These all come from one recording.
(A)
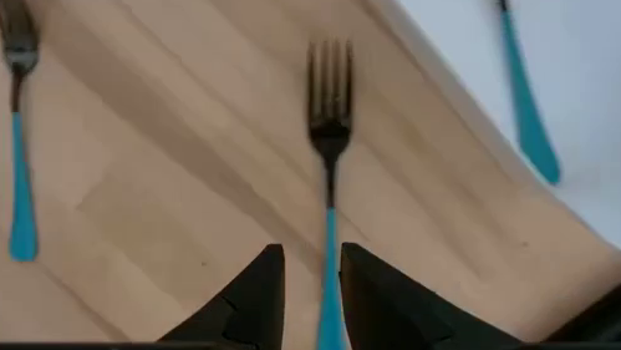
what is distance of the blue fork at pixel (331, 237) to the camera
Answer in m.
Roughly 0.242 metres.
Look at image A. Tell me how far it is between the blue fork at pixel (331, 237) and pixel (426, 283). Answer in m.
Around 0.065 metres.
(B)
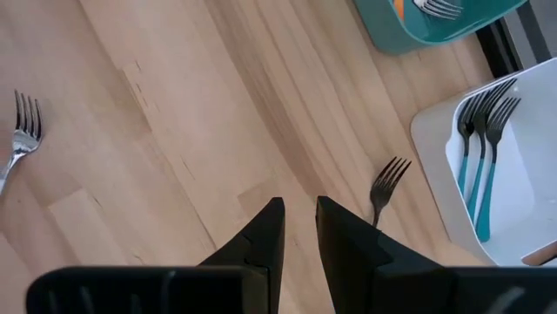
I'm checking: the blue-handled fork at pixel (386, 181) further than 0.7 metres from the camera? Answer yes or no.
No
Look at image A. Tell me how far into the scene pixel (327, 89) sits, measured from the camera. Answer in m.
Roughly 0.229 metres from the viewpoint.
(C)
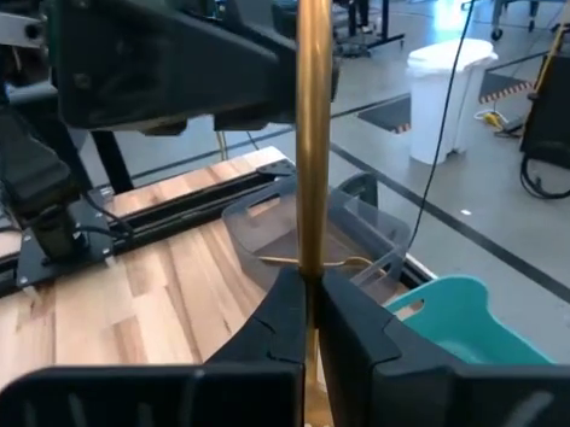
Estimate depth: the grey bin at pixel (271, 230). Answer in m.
0.562 metres.
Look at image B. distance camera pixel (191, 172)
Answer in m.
Roughly 0.308 metres.
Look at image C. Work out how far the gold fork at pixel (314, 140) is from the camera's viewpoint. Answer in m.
I'd say 0.088 metres.
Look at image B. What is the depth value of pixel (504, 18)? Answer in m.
Maybe 0.318 metres.
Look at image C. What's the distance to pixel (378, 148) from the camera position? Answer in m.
2.585 metres.
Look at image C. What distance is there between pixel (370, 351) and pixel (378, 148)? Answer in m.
It's about 2.630 metres.
